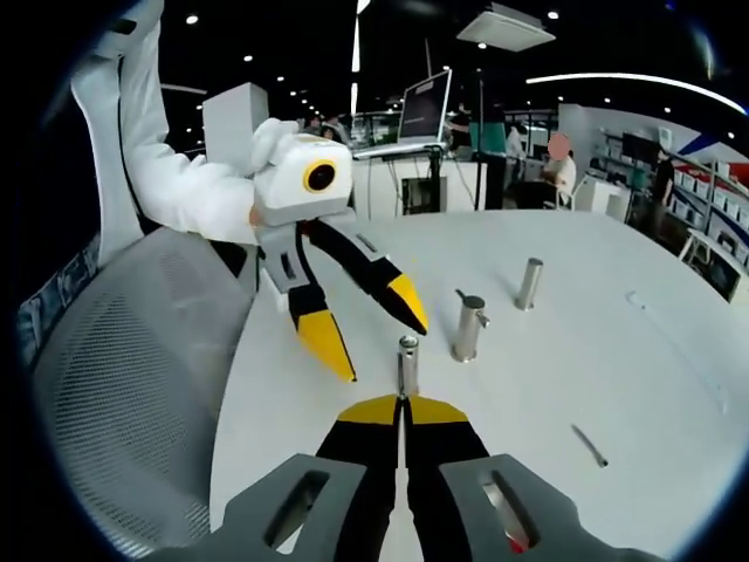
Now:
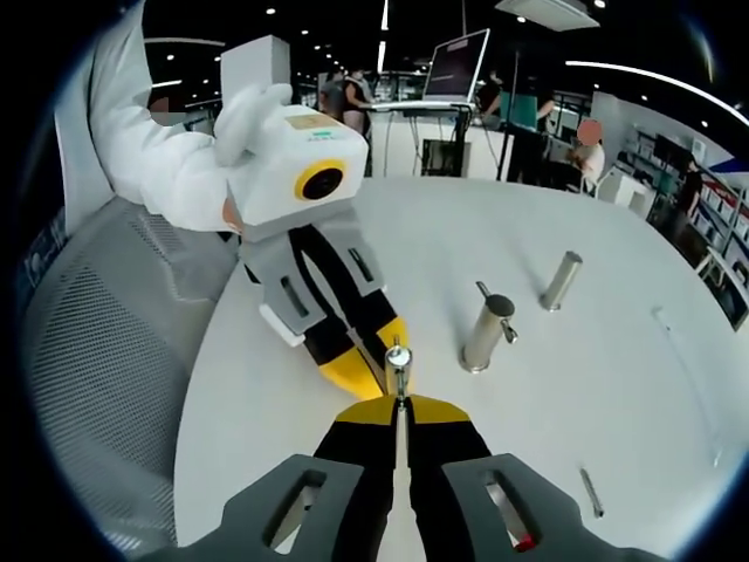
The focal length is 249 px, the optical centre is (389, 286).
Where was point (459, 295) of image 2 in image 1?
[443, 304]
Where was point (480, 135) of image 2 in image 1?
[453, 169]
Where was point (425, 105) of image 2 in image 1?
[401, 150]
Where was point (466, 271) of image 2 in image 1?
[446, 285]
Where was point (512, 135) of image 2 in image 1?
[484, 163]
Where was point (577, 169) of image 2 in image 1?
[551, 185]
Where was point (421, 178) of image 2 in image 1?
[403, 217]
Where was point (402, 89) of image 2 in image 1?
[376, 129]
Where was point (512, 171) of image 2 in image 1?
[489, 199]
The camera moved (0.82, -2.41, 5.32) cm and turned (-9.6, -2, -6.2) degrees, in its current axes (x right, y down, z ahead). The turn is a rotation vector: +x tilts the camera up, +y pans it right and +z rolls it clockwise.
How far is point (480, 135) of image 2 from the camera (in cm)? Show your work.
Same point in image 1: (453, 169)
Lens distortion: too large to triangulate
Estimated depth ≈ 163.1 cm
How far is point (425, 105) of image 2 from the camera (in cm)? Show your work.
Same point in image 1: (401, 150)
Lens distortion: too large to triangulate
Estimated depth ≈ 46.6 cm
